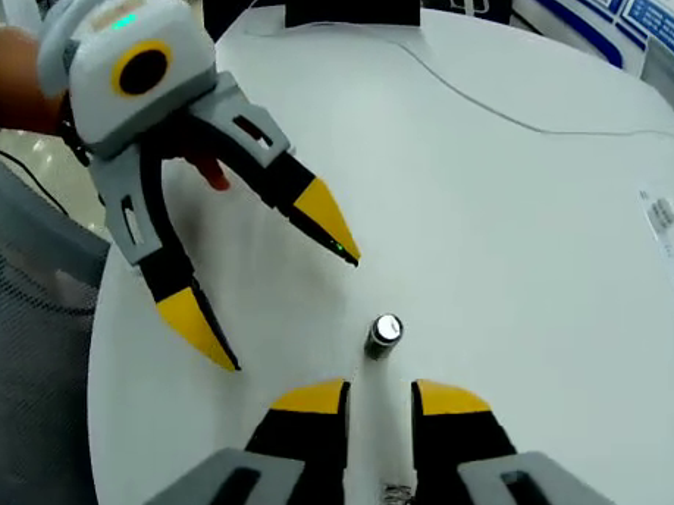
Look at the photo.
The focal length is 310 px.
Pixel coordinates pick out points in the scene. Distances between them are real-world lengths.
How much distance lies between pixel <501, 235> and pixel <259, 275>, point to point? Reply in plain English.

~18.5 cm

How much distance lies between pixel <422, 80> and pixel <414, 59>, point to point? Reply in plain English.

~5.5 cm

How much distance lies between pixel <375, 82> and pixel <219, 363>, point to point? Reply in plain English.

~31.7 cm

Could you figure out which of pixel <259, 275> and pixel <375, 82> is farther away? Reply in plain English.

I'd go with pixel <375, 82>.

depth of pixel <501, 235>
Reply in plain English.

The camera is 21.9 cm from pixel <501, 235>.

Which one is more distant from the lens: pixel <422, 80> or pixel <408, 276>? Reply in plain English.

I think pixel <422, 80>.

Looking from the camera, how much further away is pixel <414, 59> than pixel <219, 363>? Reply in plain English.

About 20.9 cm.

